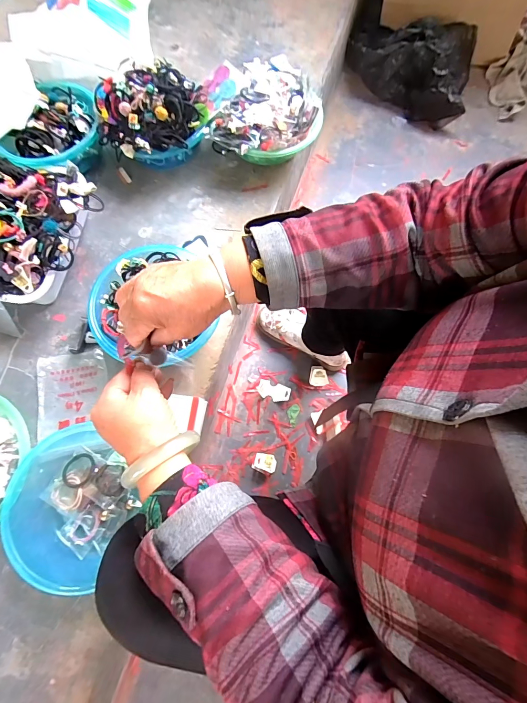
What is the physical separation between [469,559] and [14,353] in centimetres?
73.2

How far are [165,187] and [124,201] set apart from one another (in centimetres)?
9.6

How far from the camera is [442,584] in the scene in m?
0.167

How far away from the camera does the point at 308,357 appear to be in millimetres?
818

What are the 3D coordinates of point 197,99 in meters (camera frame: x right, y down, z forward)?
(-0.138, -0.528, 0.697)

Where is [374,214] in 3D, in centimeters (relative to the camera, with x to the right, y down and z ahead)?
(10.0, -12.4, 30.0)

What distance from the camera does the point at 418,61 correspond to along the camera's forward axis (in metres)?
0.989

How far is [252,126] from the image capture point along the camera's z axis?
26.30 inches

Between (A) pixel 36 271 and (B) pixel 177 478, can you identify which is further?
(A) pixel 36 271

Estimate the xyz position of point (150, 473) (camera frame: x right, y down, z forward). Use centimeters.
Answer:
(-9.4, 10.2, 27.8)

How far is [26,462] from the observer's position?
50.4 cm

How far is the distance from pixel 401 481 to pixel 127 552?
23.6 centimetres

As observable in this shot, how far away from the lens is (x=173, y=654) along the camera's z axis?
0.289m

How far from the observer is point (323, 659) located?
0.225 metres

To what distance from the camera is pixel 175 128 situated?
0.660m

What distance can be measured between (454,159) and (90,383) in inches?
46.26

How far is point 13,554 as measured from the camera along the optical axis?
45.4 cm

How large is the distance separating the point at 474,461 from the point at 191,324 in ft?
0.765

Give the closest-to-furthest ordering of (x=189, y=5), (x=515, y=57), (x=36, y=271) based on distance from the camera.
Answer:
(x=36, y=271) < (x=189, y=5) < (x=515, y=57)

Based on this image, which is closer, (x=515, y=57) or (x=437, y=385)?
(x=437, y=385)

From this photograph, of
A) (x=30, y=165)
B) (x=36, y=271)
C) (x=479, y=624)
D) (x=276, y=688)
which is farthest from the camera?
(x=30, y=165)

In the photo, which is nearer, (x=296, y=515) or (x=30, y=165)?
(x=296, y=515)

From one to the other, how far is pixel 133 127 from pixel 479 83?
1.192m
